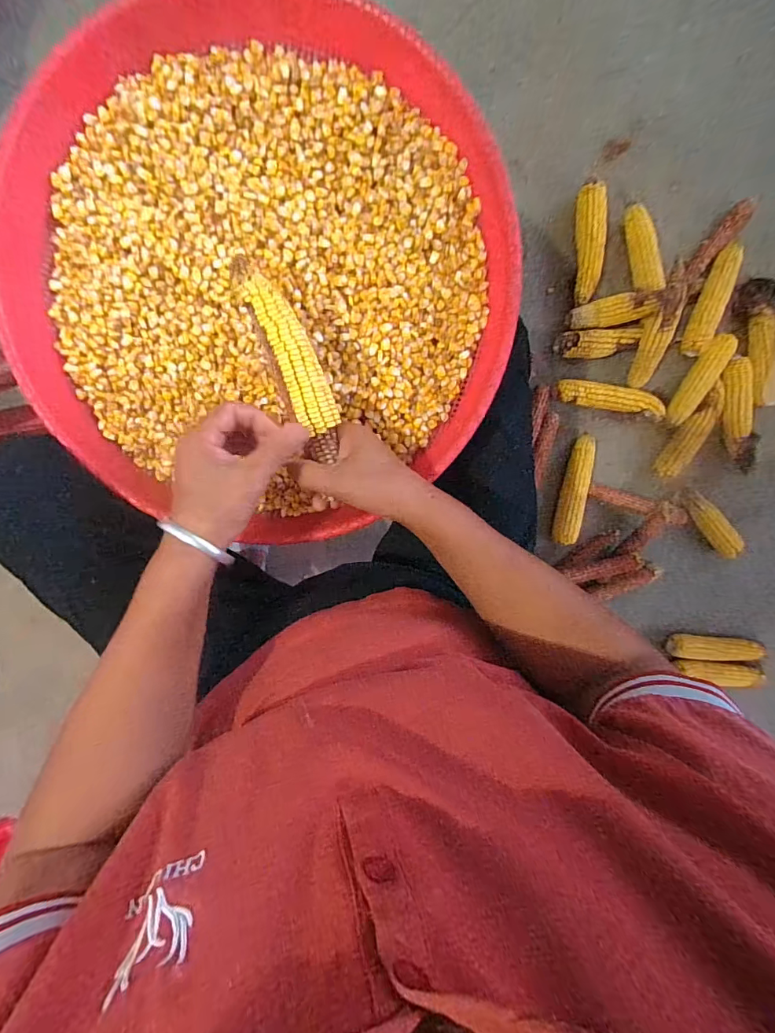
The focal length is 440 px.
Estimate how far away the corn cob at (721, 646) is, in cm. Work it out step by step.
Edges: (664, 645), (766, 652)
Actual size ≈ 21.4 cm
Apparent size = √((766 - 664)² + (652 - 645)²) = 102 px
Depth = focal length × actual size / apparent size = 440 × 21.4 / 102 = 92.3 cm
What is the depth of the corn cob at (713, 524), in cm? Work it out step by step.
Edges: (684, 492), (738, 557)
Actual size ≈ 16.7 cm
Apparent size = √((738 - 684)² + (557 - 492)²) = 85 px
Depth = focal length × actual size / apparent size = 440 × 16.7 / 85 = 86.4 cm
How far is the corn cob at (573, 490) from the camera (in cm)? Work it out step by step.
Edges: (586, 434), (563, 546)
Actual size ≈ 22.3 cm
Apparent size = √((586 - 563)² + (546 - 434)²) = 114 px
Depth = focal length × actual size / apparent size = 440 × 22.3 / 114 = 86.1 cm
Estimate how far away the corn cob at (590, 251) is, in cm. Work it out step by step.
Edges: (591, 181), (590, 300)
Actual size ≈ 21.0 cm
Apparent size = √((591 - 590)² + (300 - 181)²) = 119 px
Depth = focal length × actual size / apparent size = 440 × 21.0 / 119 = 77.6 cm
